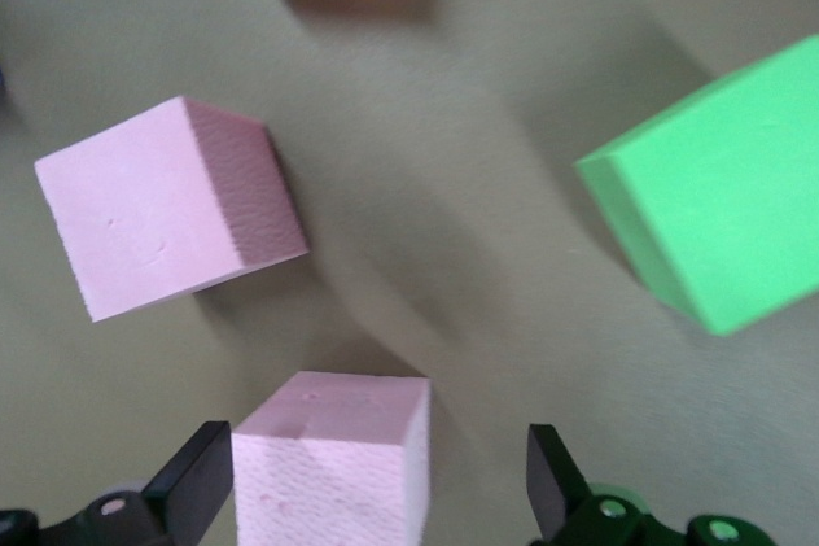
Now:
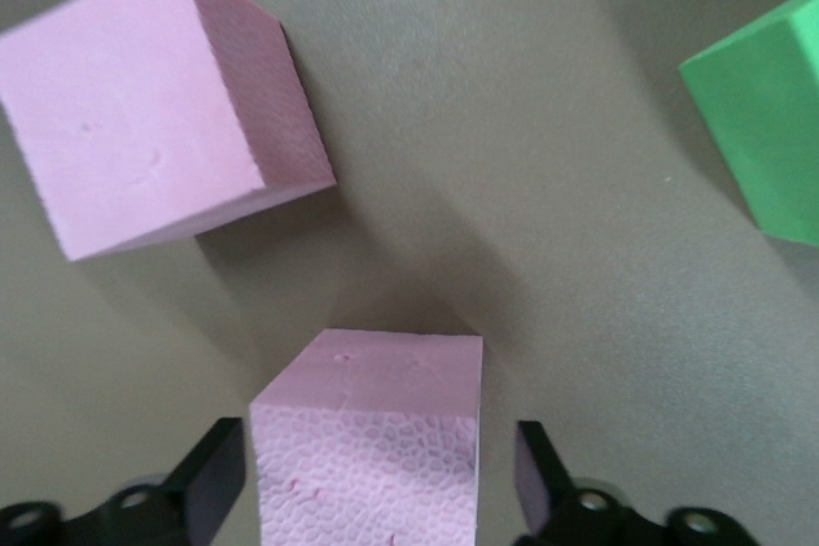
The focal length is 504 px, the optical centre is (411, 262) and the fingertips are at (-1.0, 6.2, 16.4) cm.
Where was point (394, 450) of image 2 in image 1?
[342, 471]
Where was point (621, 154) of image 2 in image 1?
[535, 232]
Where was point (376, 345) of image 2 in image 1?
[338, 386]
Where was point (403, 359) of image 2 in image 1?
[358, 398]
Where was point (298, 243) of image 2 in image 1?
[278, 299]
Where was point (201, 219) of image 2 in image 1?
[197, 287]
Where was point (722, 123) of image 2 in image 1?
[608, 211]
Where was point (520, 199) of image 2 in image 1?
[456, 266]
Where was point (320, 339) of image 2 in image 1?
[293, 380]
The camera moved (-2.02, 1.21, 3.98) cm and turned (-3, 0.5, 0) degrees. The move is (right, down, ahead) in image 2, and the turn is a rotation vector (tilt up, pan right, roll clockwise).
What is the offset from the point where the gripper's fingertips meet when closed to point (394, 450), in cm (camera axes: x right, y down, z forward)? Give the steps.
Same point in image 1: (342, 471)
Lens distortion: small
Corrected for the turn = (342, 471) rotated by (3, -0.5, 0) degrees = (339, 441)
Disparity in x = 339 − 394 = -55 px
Pixels from centre = 339 − 411 = -72 px
Depth = (focal length × move right − pixels from centre × move ahead) ÷ disparity = (504 × (-2.02) − (-72) × 3.98) ÷ (-55) = (-1018.08 − (-286.56)) ÷ (-55) = -731.52 ÷ (-55) = 13.3 cm
Right of the camera = (x − centre x) × depth ÷ focal length = (394 − 411) × 13.3 ÷ 504 = -0.4 cm
Down from the camera = (y − centre y) × depth ÷ focal length = (450 − 262) × 13.3 ÷ 504 = 5.0 cm
From the fingertips = (right, down, depth) − fingertips = (-0.4, 5.0, 13.3) − (-1.0, 6.2, 16.4) = (0.6, -1.2, -3.1) cm
Between the fingers? maybe
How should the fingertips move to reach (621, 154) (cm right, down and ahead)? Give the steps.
Same point in image 1: (535, 232)
Lens distortion: small
Corrected for the turn = (535, 232) rotated by (3, -0.5, 0) degrees = (531, 206)
Disparity in x = 531 − 621 = -90 px
Pixels from centre = 531 − 411 = 120 px
Depth = (focal length × move right − pixels from centre × move ahead) ÷ disparity = (504 × (-2.02) − 120 × 3.98) ÷ (-90) = (-1018.08 − 477.6) ÷ (-90) = -1495.68 ÷ (-90) = 16.6 cm
Right of the camera = (x − centre x) × depth ÷ focal length = (621 − 411) × 16.6 ÷ 504 = 6.9 cm
Down from the camera = (y − centre y) × depth ÷ focal length = (154 − 262) × 16.6 ÷ 504 = -3.6 cm
From the fingertips = (right, down, depth) − fingertips = (6.9, -3.6, 16.6) − (-1.0, 6.2, 16.4) = (7.9, -9.8, 0.2) cm
Between the fingers? no
